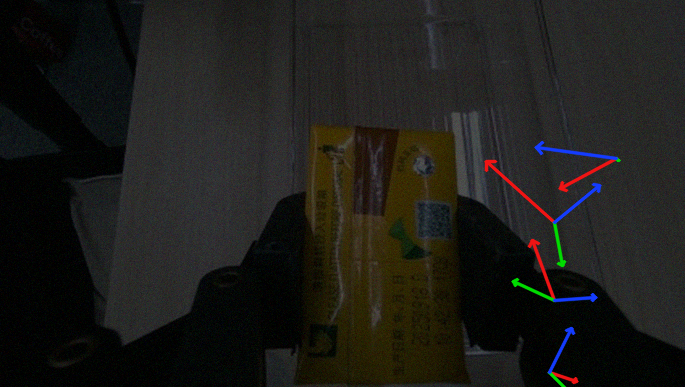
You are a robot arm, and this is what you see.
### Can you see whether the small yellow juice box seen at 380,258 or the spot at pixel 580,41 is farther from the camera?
the spot at pixel 580,41

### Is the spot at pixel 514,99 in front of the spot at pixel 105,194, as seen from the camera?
yes

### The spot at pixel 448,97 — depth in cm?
28.6 centimetres

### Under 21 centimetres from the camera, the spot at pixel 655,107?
no

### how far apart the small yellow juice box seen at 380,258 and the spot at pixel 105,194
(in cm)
38.0 centimetres

